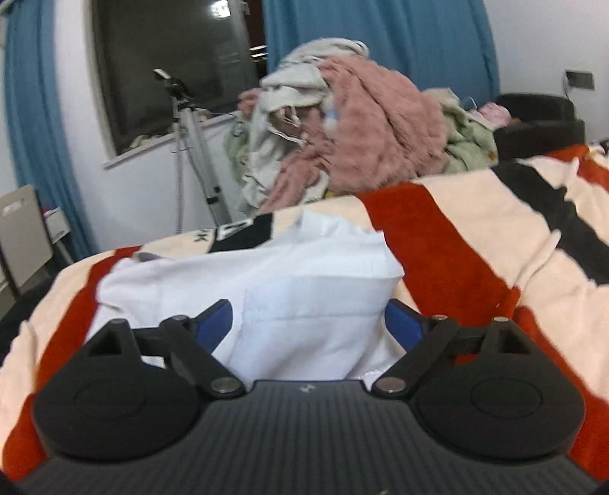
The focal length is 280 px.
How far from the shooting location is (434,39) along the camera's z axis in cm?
118.6

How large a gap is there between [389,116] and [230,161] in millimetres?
721

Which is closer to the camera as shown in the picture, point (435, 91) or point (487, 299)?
point (487, 299)

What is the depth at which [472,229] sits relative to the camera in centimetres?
27.6

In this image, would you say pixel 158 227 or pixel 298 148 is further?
pixel 158 227

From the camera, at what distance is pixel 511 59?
44.16 inches

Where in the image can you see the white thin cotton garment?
[305,289]

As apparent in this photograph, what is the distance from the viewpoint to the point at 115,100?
1216mm

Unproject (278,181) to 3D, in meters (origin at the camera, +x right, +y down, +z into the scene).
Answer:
(-0.111, -0.191, 0.959)

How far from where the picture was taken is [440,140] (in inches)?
34.97

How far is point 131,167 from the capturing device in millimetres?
1307

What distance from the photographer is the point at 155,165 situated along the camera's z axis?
132.4 centimetres

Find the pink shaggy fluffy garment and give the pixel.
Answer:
(377,130)

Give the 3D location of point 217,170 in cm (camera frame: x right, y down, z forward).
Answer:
(-42.6, -30.9, 123.3)

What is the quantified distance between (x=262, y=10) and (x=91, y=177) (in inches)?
54.13

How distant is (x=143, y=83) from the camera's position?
1.227 metres

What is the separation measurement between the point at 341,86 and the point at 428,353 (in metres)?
0.900

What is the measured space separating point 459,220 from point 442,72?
1457mm

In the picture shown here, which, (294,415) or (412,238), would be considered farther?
(412,238)
